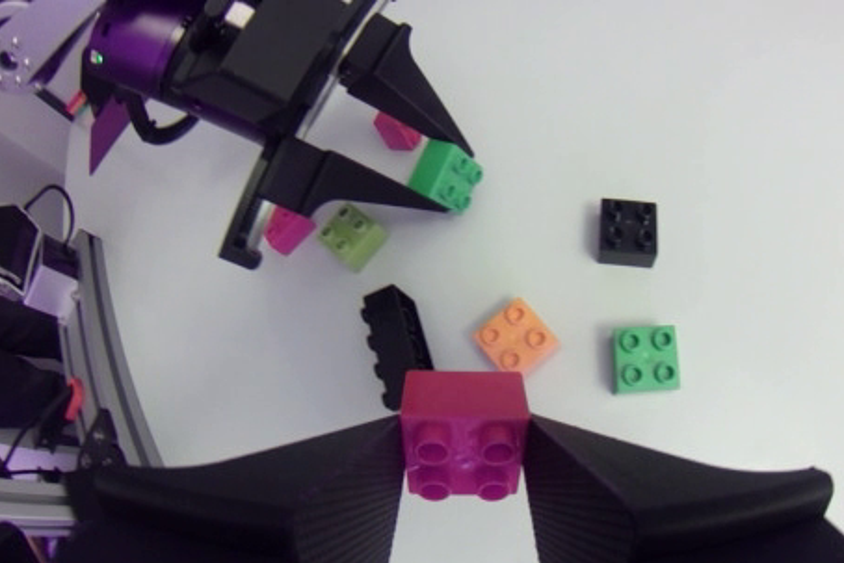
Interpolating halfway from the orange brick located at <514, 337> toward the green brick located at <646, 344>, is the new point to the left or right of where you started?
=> Right
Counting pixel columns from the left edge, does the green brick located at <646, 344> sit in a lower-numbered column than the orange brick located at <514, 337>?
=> No
